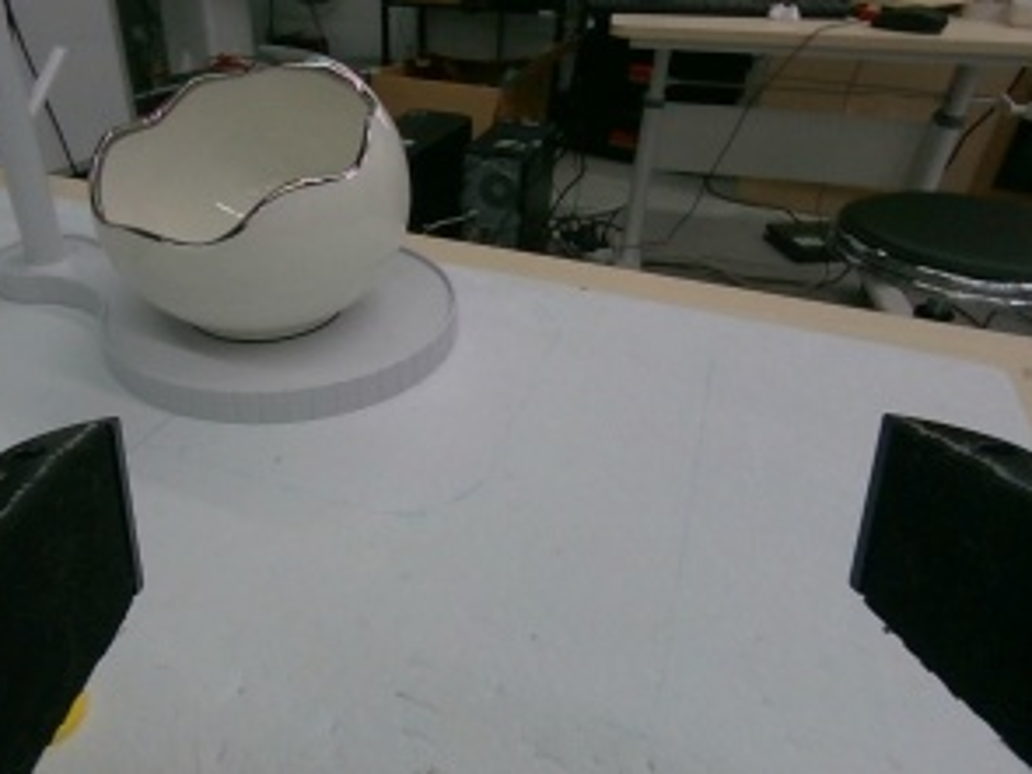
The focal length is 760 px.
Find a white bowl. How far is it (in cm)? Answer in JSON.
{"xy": [250, 180], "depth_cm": 36.9}
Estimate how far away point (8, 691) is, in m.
0.064
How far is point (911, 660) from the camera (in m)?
0.212
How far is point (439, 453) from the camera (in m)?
0.290
